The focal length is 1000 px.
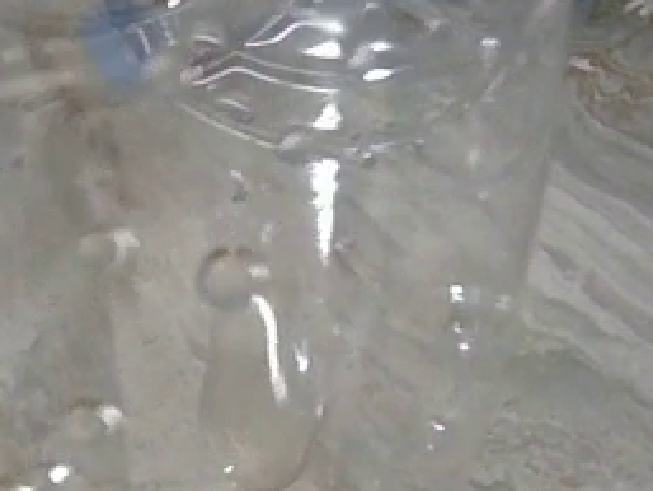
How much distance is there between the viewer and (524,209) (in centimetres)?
29.9

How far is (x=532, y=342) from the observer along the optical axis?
28.4 centimetres

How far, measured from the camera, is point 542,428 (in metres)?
0.274

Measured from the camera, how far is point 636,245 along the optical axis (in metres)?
0.284
